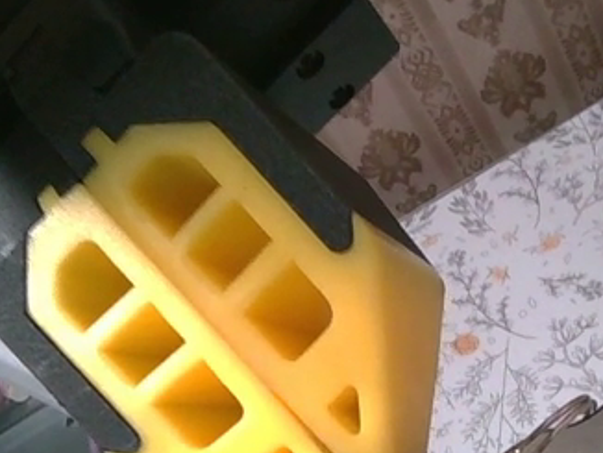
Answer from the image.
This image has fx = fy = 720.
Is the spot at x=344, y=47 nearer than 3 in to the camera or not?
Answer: No.
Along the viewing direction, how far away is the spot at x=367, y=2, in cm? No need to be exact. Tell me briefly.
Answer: From the lens, the spot at x=367, y=2 is about 14 cm away.
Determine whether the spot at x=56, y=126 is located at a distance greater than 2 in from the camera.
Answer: Yes.
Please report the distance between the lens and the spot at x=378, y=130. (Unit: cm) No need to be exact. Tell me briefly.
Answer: Relative to the camera, the spot at x=378, y=130 sits at a depth of 71 cm.
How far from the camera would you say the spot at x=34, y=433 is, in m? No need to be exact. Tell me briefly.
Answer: In camera coordinates, the spot at x=34, y=433 has a depth of 0.80 m.
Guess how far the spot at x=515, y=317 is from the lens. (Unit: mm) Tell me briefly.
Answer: The distance from the camera to the spot at x=515, y=317 is 523 mm.
